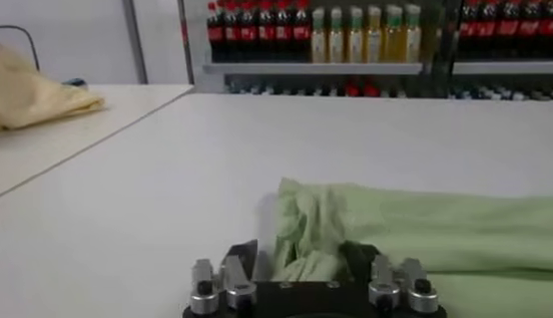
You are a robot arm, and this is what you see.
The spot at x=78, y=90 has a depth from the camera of 566 mm.
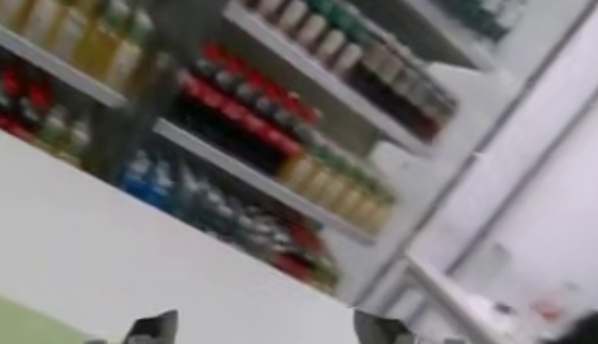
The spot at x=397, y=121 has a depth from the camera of 1572 mm.
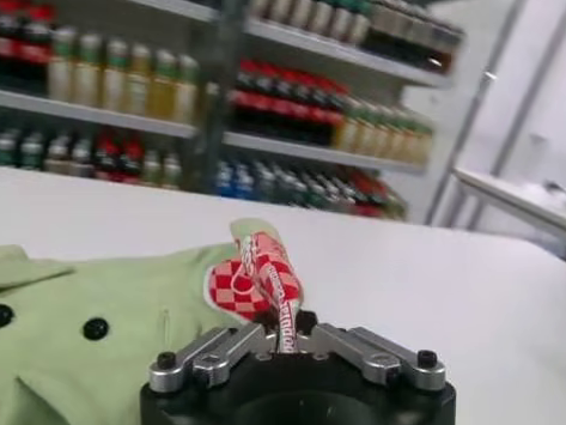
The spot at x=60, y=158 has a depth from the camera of 1147 mm.
